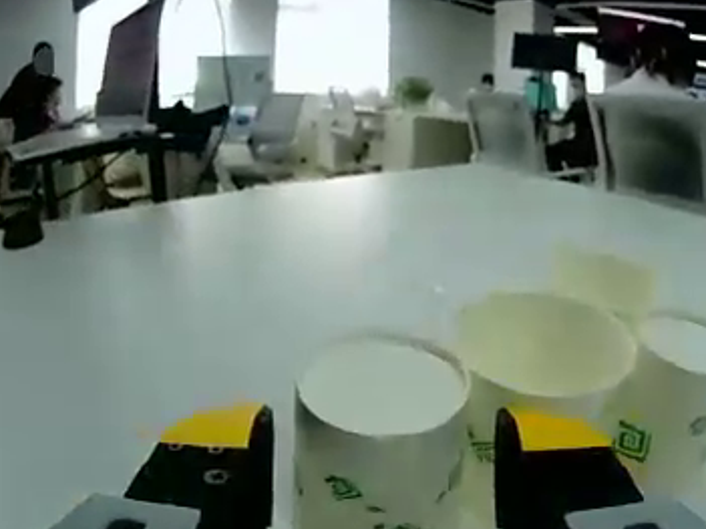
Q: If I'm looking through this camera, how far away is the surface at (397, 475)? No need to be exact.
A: ~100 mm
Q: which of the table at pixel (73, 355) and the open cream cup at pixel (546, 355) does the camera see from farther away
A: the table
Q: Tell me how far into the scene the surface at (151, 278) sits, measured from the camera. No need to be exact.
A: ~389 mm
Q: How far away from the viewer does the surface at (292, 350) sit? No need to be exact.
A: ~287 mm
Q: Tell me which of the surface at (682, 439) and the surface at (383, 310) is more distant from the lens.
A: the surface at (383, 310)
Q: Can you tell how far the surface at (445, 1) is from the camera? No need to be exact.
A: ~5205 mm
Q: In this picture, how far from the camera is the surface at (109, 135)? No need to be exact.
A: ~615 mm
